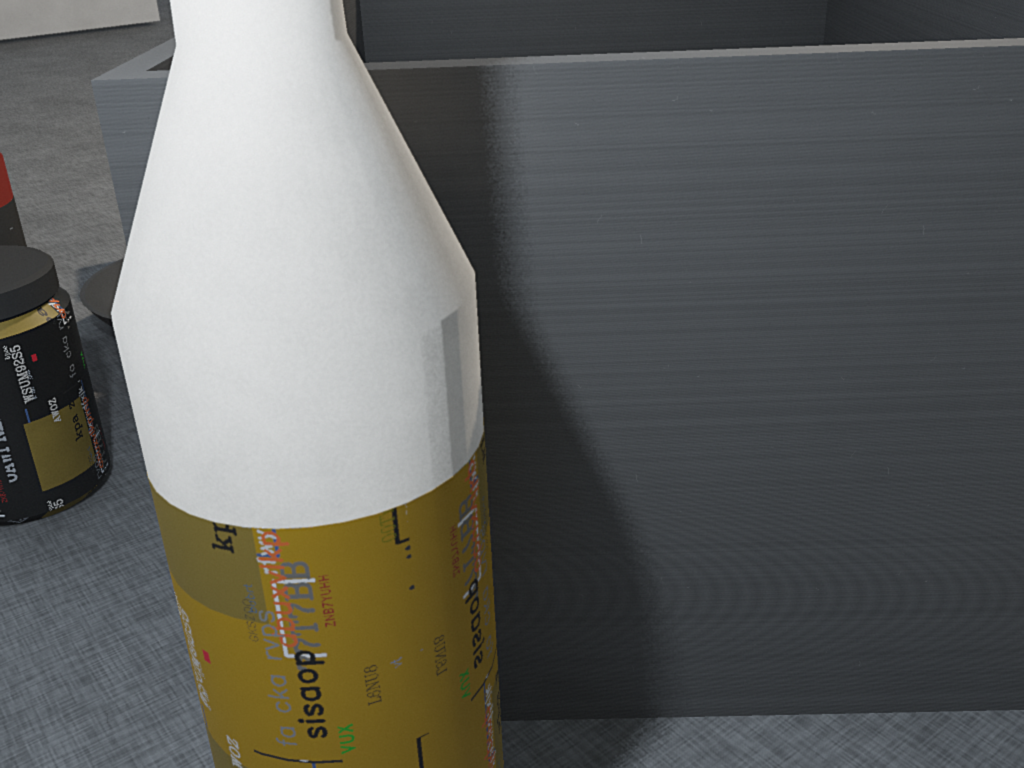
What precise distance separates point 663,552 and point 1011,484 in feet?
0.349

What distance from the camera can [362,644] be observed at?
8.66 inches

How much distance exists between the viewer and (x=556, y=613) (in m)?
0.338

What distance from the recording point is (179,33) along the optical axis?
19.0 centimetres

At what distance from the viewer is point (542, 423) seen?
0.306 m

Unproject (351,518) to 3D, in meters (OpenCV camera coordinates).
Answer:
(-0.032, 0.027, 0.206)

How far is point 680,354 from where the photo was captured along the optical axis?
0.295 meters

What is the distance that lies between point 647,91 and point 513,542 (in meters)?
0.143

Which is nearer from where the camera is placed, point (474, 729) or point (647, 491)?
point (474, 729)

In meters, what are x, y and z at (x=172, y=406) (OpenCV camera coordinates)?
(-0.065, 0.004, 0.198)

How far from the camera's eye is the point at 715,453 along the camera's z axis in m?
0.310

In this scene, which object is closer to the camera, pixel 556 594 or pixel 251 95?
pixel 251 95

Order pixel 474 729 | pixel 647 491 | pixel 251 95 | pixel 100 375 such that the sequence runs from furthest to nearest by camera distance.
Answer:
pixel 100 375, pixel 647 491, pixel 474 729, pixel 251 95

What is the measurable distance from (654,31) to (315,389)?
1.643 ft

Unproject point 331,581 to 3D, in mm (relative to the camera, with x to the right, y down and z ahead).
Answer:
(-37, 40, 211)

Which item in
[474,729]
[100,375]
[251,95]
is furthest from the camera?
[100,375]

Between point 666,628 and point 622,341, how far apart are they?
10.5cm

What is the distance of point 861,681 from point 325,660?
208mm

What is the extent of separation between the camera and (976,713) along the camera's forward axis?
354 mm

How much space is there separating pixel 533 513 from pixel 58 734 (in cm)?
18.8

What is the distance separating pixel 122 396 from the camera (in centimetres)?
59.4

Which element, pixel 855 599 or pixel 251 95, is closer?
pixel 251 95

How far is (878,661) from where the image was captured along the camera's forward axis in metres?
0.345
